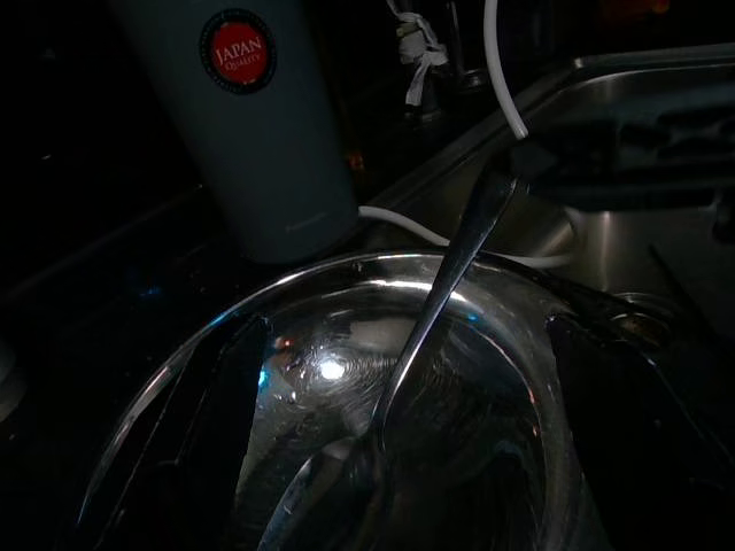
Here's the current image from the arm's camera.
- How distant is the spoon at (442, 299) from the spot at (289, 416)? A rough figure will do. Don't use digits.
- eight centimetres
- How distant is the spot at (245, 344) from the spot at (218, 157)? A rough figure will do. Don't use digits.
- twenty-eight centimetres
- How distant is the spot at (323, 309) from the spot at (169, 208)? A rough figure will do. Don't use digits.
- thirty-one centimetres
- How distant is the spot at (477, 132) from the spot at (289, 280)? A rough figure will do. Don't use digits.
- forty-three centimetres
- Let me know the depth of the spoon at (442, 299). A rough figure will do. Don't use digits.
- sixteen centimetres
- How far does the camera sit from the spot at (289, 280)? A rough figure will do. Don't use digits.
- twenty centimetres
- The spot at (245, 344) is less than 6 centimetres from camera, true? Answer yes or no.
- no
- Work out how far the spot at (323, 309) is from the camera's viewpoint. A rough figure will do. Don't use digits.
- twenty centimetres
